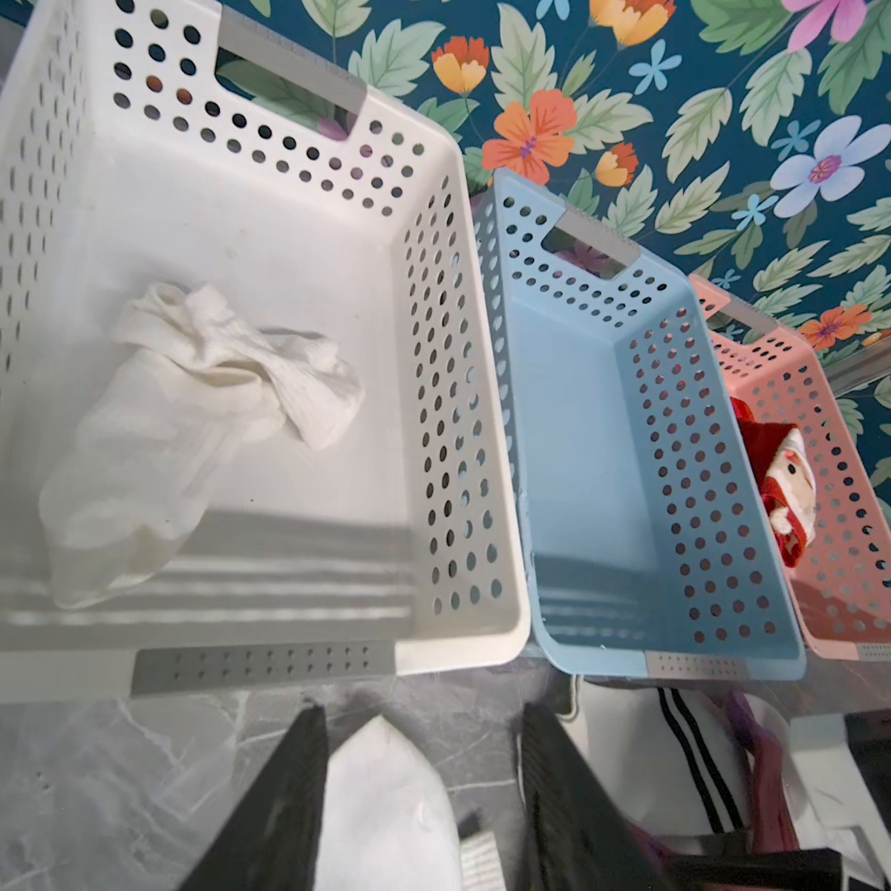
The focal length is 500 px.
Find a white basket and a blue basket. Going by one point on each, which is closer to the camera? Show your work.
White basket: at (346, 567), depth ≈ 26.1 cm
Blue basket: at (658, 586), depth ≈ 37.9 cm
Depths: 26.1 < 37.9
Closer to the camera: white basket
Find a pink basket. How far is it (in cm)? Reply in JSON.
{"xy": [855, 598], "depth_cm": 45.1}
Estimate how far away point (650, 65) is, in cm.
35.3
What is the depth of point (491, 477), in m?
0.236
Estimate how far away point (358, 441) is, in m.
0.292
